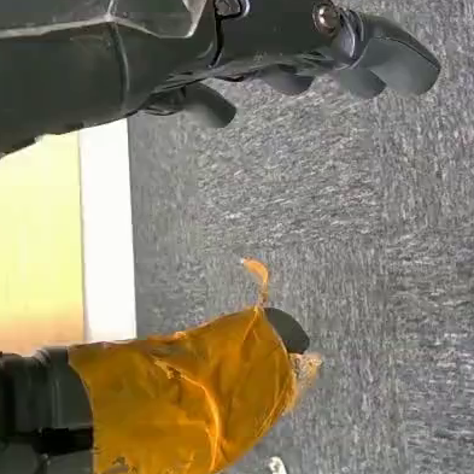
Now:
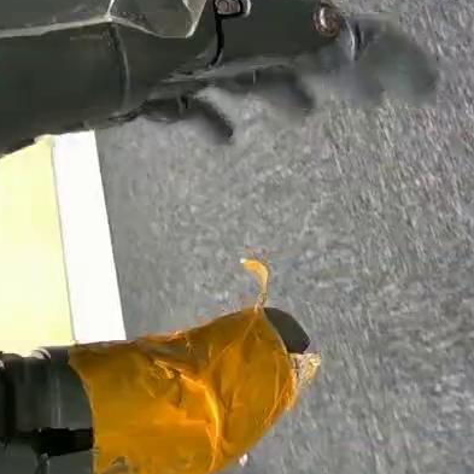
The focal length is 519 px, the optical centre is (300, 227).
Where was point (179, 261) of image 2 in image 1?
[194, 173]
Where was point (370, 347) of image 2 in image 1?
[376, 292]
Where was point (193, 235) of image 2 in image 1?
[212, 150]
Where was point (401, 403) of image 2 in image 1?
[397, 350]
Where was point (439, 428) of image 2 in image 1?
[430, 380]
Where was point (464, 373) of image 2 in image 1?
[467, 333]
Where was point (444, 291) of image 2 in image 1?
[462, 250]
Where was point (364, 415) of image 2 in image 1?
[359, 356]
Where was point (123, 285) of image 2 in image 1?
[135, 188]
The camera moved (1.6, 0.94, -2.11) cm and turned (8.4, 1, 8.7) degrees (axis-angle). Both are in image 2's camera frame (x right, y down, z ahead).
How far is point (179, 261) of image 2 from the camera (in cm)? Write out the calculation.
Match in image 1: (194, 173)
Lens distortion: small
With the camera's turn undone = (194, 173) rotated by (-8.4, -1, -8.7) degrees = (184, 266)
Disparity in x = 184 - 179 = 5 px, too small to triangulate
Estimated depth ≈ 106.7 cm
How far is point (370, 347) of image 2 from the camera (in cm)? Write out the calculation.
Match in image 1: (376, 292)
Lens distortion: small
With the camera's turn undone = (376, 292) rotated by (-8.4, -1, -8.7) degrees = (384, 359)
Disparity in x = 384 - 370 = 14 px
Pixels from centre = 384 - 300 = 84 px
Depth = (focal length × move right - pixels from centre × move ahead) / disparity = (519 × 1.6 - 84 × (-2.11)) / 14 = (830.4 - (-177.24)) / 14 = 1007.64 / 14 = 72.0 cm
